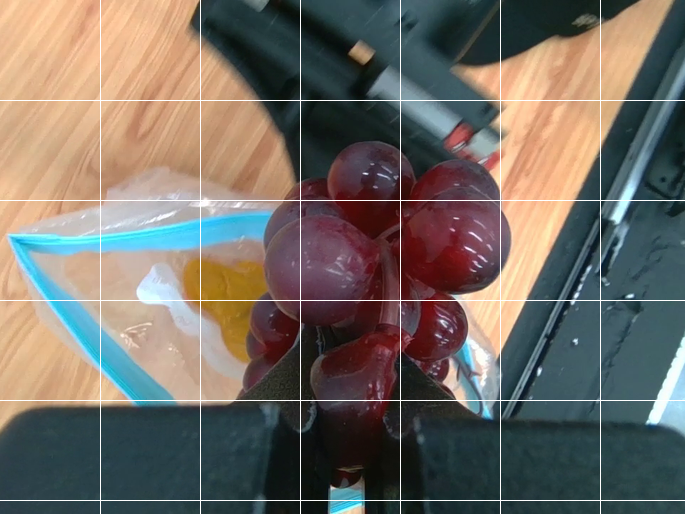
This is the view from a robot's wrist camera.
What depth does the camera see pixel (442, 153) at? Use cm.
~14.6 cm
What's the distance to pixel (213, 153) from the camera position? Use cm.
~38.5 cm
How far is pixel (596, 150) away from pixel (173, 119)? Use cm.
~38.5 cm
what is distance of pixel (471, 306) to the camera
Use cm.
~40.6 cm
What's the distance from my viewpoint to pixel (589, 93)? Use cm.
~43.8 cm
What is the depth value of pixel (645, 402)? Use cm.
~41.7 cm
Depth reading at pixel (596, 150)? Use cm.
~43.6 cm
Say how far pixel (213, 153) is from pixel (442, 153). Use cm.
~28.1 cm
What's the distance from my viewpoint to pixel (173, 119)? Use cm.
~38.2 cm
